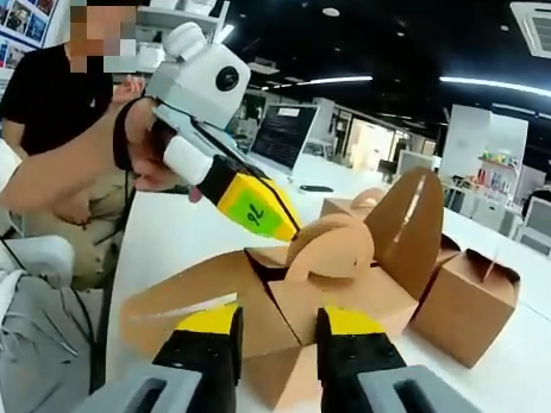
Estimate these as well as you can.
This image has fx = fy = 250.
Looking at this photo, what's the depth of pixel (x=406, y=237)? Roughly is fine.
16cm

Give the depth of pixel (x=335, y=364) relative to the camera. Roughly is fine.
7cm

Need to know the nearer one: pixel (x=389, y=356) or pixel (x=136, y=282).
pixel (x=389, y=356)

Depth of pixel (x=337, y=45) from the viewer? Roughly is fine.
358cm

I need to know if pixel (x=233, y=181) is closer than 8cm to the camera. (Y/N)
N

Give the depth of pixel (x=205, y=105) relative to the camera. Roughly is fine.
19cm

